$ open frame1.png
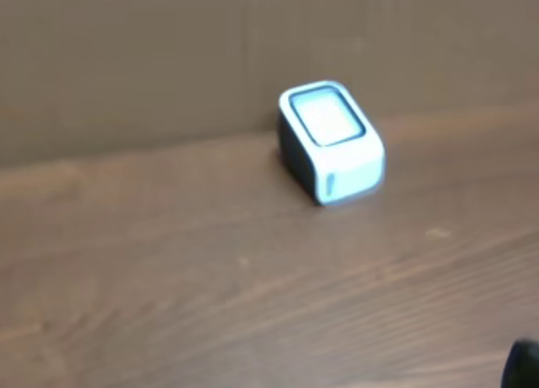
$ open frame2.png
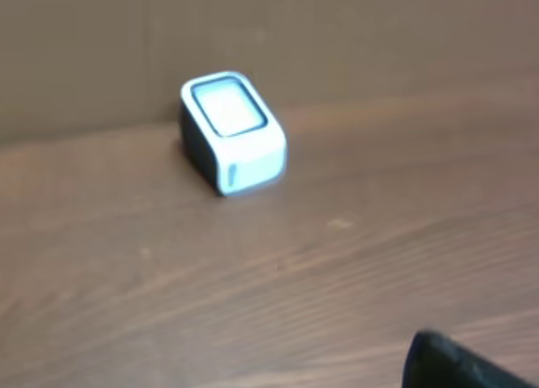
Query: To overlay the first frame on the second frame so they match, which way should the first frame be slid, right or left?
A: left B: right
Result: A: left
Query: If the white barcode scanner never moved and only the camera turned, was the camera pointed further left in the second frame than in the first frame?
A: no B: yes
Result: A: no
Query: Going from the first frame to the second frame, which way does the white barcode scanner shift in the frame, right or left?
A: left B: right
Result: A: left
